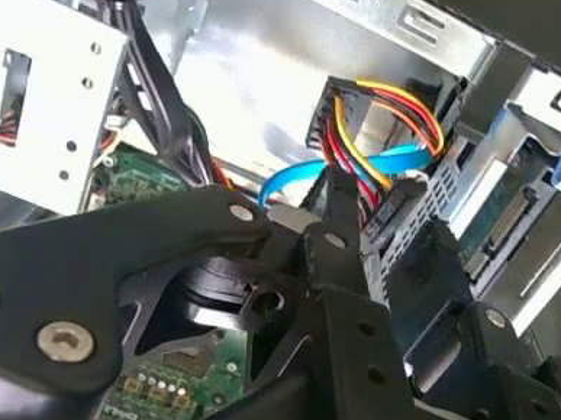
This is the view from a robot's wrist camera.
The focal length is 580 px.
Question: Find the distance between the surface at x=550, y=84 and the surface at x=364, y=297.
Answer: 90 millimeters

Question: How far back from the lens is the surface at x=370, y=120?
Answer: 323 millimeters

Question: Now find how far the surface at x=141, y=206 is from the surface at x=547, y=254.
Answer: 143 millimeters

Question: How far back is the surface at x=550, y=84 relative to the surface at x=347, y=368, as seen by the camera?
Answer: 69 millimeters

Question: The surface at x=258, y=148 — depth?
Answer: 346 millimeters

